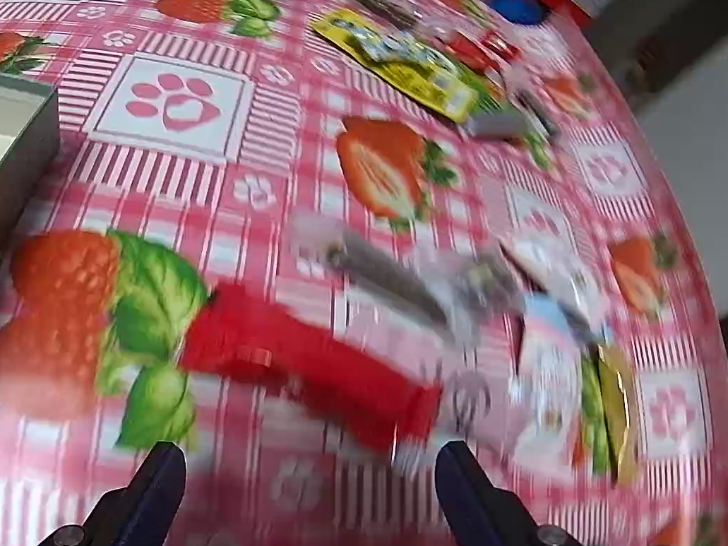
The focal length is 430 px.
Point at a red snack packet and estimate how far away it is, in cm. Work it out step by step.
Position in the image: (247, 337)
Endpoints: (194, 318), (433, 422)
Span in pixels = √((433 - 194)² + (422 - 318)²) = 261 px
Physical span ≈ 9.4 cm
Distance = focal length · physical span / span in pixels = 430 · 9.4 / 261 = 15.5 cm
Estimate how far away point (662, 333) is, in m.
0.270
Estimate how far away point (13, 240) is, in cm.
13.7
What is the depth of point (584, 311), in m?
0.208
